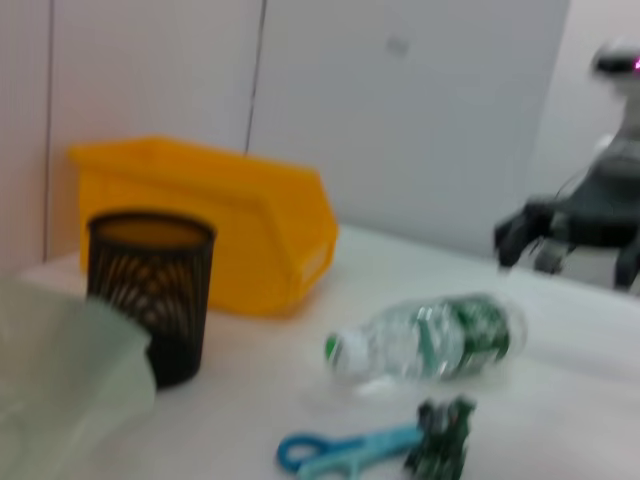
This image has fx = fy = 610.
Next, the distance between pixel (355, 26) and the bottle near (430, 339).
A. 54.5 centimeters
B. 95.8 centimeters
A. 54.5 centimeters
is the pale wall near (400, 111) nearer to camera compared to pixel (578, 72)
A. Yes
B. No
A. Yes
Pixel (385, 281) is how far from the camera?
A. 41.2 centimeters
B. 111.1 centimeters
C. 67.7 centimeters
C. 67.7 centimeters
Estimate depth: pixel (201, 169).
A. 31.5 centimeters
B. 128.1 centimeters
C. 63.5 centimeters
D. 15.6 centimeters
C. 63.5 centimeters
